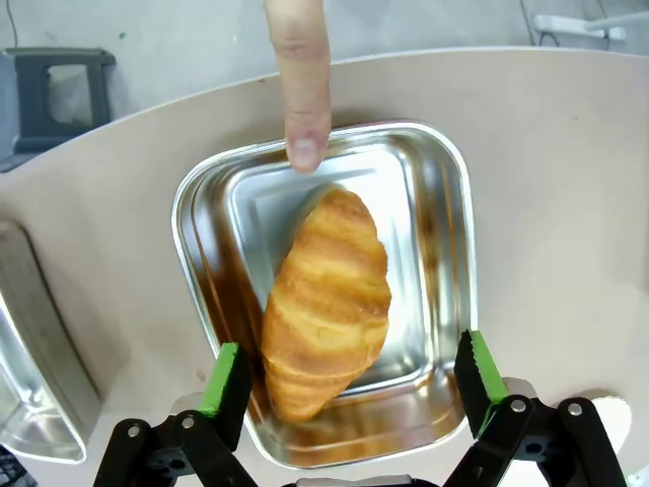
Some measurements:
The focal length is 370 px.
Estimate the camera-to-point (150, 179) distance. about 0.191 m
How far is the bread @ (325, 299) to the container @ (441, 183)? about 0.078 m
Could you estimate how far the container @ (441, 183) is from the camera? about 0.166 m
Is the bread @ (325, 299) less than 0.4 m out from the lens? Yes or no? yes
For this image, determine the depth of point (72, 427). about 0.185 m
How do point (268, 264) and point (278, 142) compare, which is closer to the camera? point (278, 142)
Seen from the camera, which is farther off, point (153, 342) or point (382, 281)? point (153, 342)
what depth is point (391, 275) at about 0.215 m
